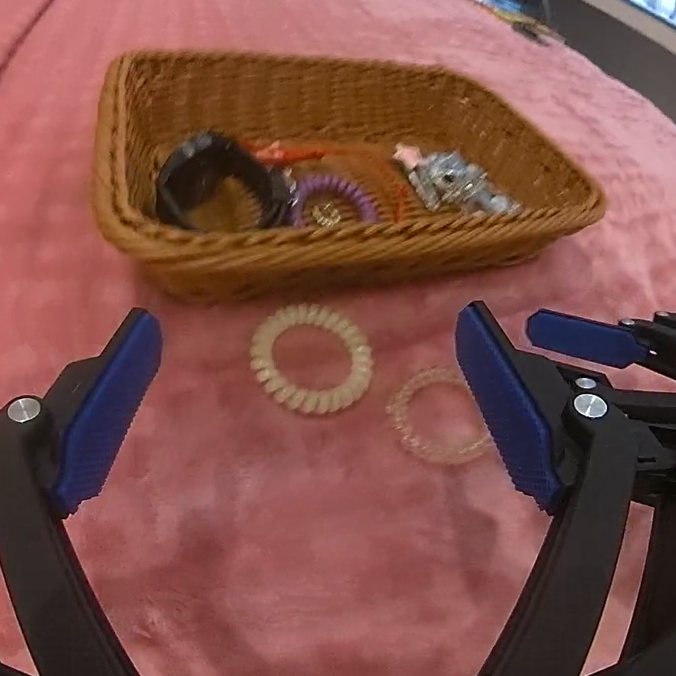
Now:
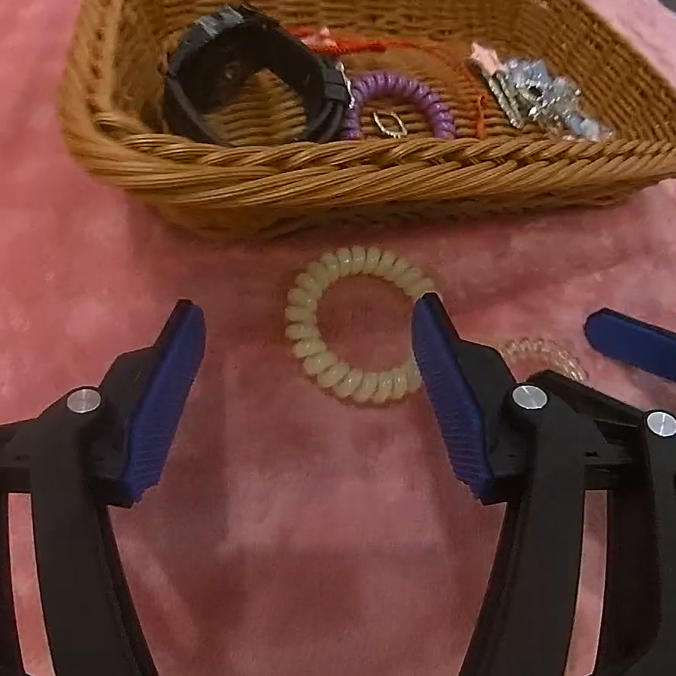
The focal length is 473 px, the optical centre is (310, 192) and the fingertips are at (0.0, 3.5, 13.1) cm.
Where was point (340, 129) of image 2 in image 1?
[284, 221]
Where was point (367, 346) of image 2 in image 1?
[311, 373]
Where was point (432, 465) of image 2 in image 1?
[365, 456]
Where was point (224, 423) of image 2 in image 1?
[208, 430]
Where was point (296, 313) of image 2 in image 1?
[257, 350]
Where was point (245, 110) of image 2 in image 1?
[215, 208]
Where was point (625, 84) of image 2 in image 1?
[531, 163]
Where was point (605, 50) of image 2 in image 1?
[515, 135]
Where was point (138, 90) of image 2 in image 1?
[139, 194]
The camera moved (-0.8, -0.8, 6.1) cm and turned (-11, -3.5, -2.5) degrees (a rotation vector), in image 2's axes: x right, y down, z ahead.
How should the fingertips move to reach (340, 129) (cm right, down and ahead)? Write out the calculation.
Match in image 1: (284, 221)
Lens distortion: small
Corrected for the turn = (284, 221) rotated by (11, 3.5, 2.5) degrees = (314, 129)
Parallax in x = 314 - 340 = -26 px
Pixels from centre = 314 - 310 = 4 px
Depth = (focal length · move right - pixels from centre · move ahead) / parallax = (473 · (-0.8) - 4 · 6.1) / (-26) = (-378.4 - 24.4) / (-26) = -402.8 / (-26) = 15.5 cm
Right of the camera = (x - centre x) · depth / focal length = (340 - 310) · 15.5 / 473 = 1.0 cm
Down from the camera = (y - centre y) · depth / focal length = (129 - 192) · 15.5 / 473 = -2.1 cm
Offset = (right, down, depth) - fingertips = (1.0, -2.1, 15.5) - (0.0, 3.5, 13.1) = (1.0, -5.6, 2.4) cm
Would closing now pinch that exact spot? no
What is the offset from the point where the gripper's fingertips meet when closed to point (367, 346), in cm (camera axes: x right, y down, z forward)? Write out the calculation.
Match in image 1: (311, 373)
Lens distortion: too large to triangulate
Depth by eye ≈ 14.3 cm
Right of the camera ≈ 1.8 cm
Down from the camera ≈ 4.9 cm
Offset = (right, down, depth) - fingertips = (1.8, 4.9, 14.3) - (0.0, 3.5, 13.1) = (1.8, 1.4, 1.2) cm
Would closing now pinch that exact spot? maybe
